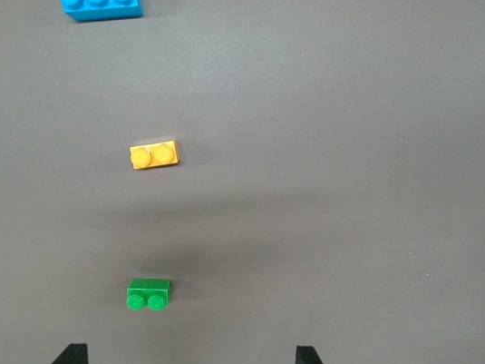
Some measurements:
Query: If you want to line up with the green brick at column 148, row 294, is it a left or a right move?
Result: left
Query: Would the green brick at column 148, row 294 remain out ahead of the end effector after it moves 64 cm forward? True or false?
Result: false
